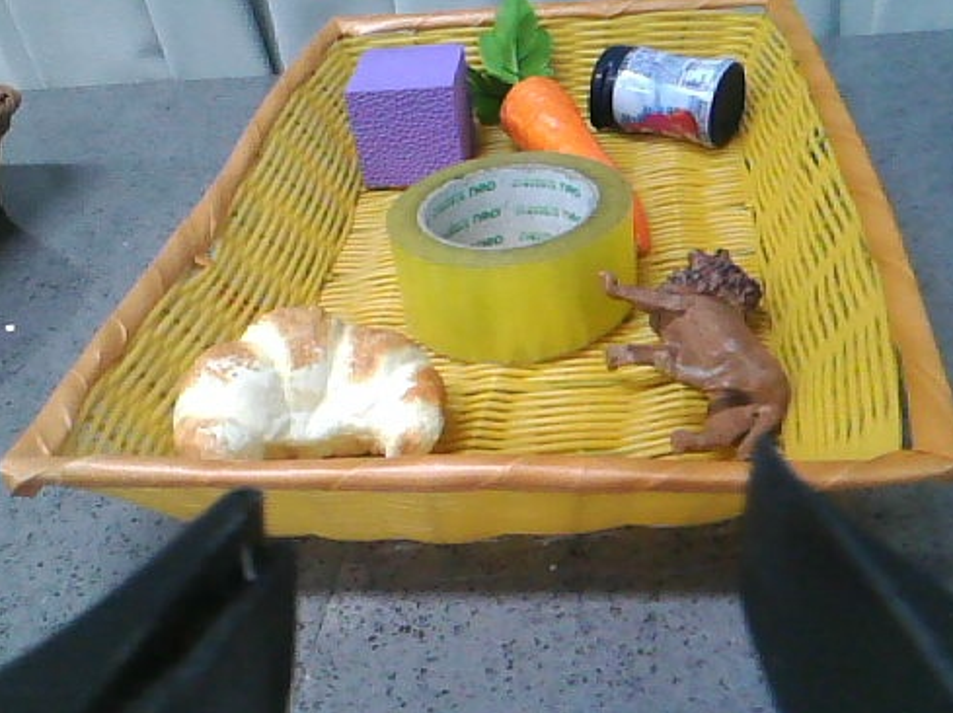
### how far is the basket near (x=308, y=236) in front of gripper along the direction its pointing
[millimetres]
376 mm

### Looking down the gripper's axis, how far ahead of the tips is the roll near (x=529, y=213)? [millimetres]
360 mm

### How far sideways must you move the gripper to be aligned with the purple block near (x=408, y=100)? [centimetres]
Left: 5.0 cm

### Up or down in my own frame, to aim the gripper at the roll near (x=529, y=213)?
Down

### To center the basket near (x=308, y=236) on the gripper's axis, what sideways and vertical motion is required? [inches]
Left: 3.9 in and down: 3.1 in

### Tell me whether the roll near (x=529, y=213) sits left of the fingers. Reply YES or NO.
NO

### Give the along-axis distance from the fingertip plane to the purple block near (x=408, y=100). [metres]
0.418 m

